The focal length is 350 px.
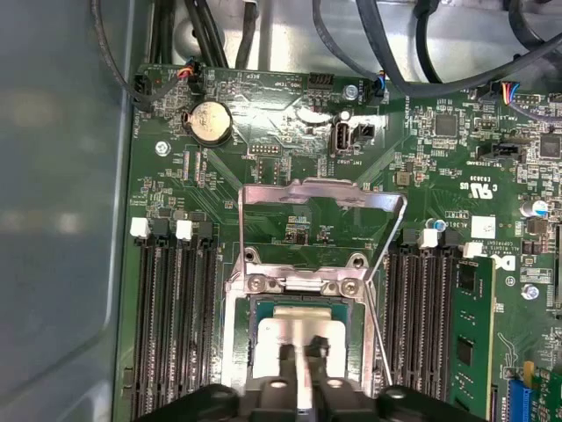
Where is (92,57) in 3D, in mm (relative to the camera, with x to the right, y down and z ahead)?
(-77, -65, 141)

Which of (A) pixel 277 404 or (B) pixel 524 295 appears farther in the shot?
(B) pixel 524 295

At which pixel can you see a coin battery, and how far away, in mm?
(212, 121), 174 mm

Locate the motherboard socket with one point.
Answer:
(235,334)

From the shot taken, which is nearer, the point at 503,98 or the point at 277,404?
the point at 277,404

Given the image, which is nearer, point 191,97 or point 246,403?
point 246,403

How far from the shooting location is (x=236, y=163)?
0.179 m

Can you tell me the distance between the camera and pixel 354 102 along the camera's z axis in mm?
183

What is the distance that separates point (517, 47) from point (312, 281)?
0.182m

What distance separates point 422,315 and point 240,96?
14.7 cm

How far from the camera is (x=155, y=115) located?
0.584ft

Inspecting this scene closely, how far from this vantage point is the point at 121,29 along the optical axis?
0.531ft

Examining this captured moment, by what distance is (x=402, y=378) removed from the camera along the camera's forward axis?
0.176 meters

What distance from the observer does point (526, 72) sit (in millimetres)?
199

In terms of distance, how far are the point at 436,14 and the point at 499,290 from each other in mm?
160

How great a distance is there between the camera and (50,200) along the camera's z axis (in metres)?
0.119

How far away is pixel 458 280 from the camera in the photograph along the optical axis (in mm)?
172

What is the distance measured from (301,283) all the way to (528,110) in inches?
6.08

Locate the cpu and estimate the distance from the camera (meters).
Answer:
[273, 338], 0.168 meters

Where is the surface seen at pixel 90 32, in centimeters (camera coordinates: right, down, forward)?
(-7.6, -7.4, 13.9)
